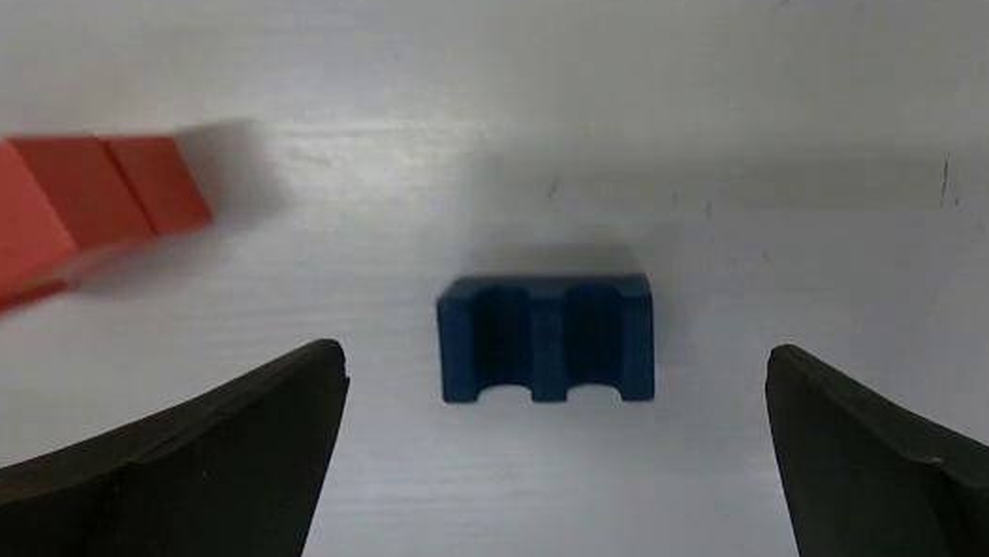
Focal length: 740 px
Q1. If the gripper moved sideways into the red-orange block near 51,211, which side of the gripper, left or right, would lead into the contact, as the camera sees it? Return JSON.
A1. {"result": "left"}

Q2. If this photo were mirrored left-to-right, would the notched blue block near 546,334 then appear to the left of the red-orange block near 51,211? Return JSON.
A2. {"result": "yes"}

